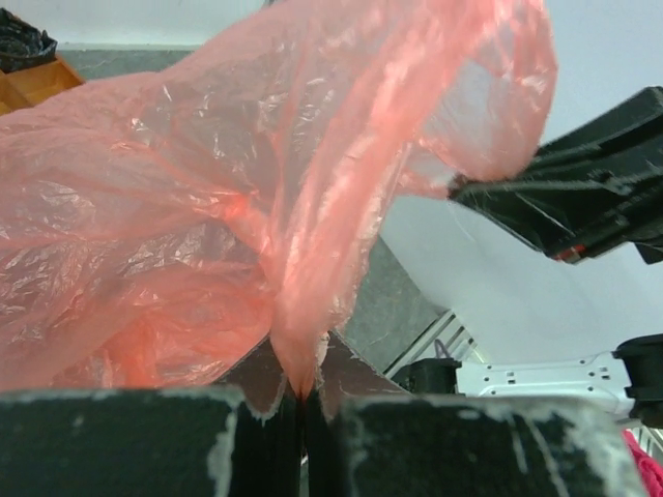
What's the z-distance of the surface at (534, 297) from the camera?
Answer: 82.2 cm.
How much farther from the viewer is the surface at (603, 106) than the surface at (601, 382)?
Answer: 13.6 cm.
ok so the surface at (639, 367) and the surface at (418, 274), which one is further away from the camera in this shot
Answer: The surface at (418, 274).
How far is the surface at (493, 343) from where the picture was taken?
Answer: 89.9 cm.
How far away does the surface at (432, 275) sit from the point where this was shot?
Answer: 92.9 cm.
